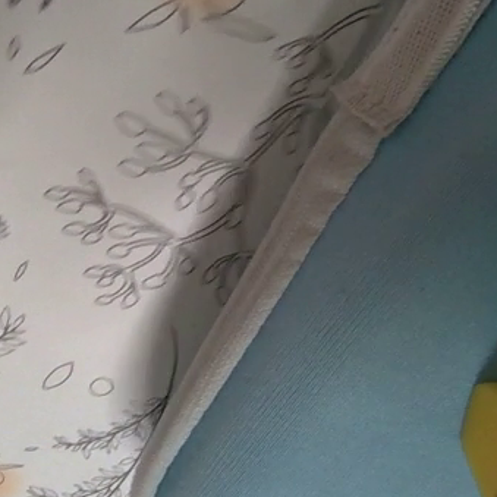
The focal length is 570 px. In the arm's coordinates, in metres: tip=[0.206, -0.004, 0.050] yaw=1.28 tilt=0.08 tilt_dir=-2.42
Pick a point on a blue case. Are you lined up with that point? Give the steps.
Blue case: at (414, 285)
Where the gripper would land: (195, 339)
Offset right in the picture: about 0.036 m
Offset up in the picture: about 0.019 m
Picture right, in the arm's axes = (cos(yaw), sin(yaw)) = (cos(1.28), sin(1.28)) = (0.287, 0.958)
Picture up, in the arm's axes = (-sin(yaw), cos(yaw)) = (-0.958, 0.287)
Move = offset right * picture right + offset up * picture up = 0.036 * (0.287, 0.958) + 0.019 * (-0.958, 0.287) = (-0.008, 0.040) m
New position = tip + move = (0.206, -0.004) + (-0.008, 0.040) = (0.198, 0.036) m
Distance to move = sqrt((-0.008)^2 + 0.040^2) = 0.041 m
Lined up (within 0.02 m)? 0.041 >= 0.02, so no
